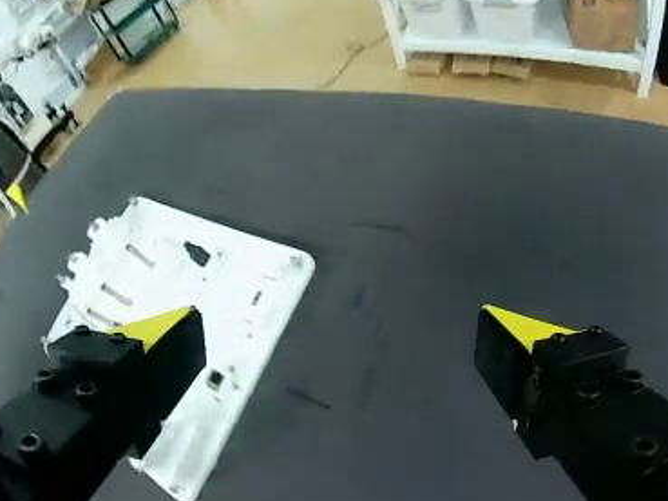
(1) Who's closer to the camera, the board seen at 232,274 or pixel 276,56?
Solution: the board seen at 232,274
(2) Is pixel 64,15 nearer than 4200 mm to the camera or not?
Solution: yep
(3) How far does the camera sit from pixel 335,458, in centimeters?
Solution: 25.5 cm
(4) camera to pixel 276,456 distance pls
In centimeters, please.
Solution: 26.7 cm
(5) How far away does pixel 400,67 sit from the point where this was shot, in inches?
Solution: 59.4 in
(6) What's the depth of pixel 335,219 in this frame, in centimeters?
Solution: 36.2 cm
